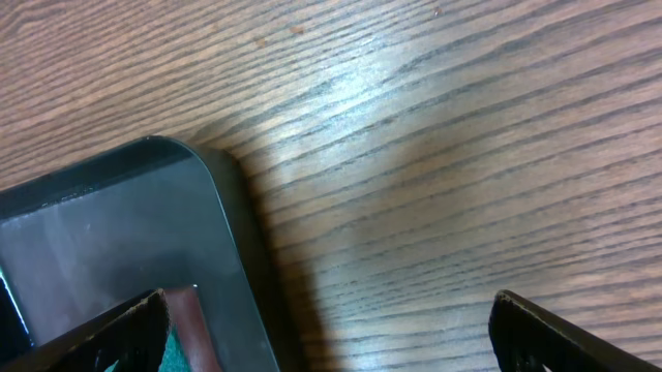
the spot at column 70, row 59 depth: 0.179 meters
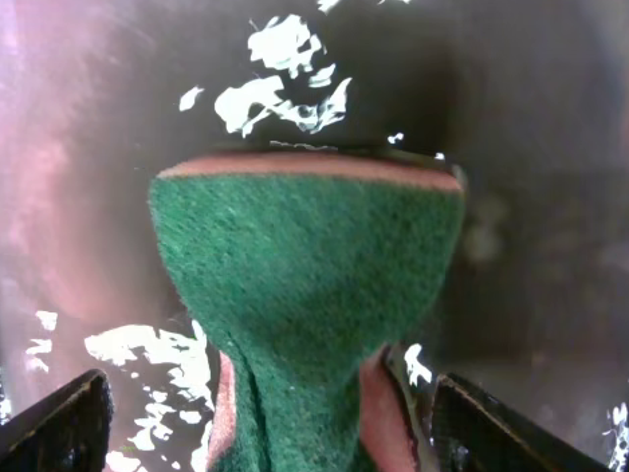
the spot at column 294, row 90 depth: 0.094 meters
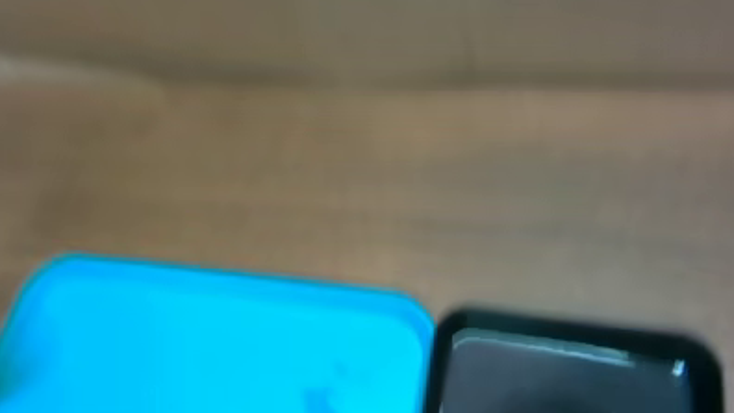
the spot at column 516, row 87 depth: 0.615 meters
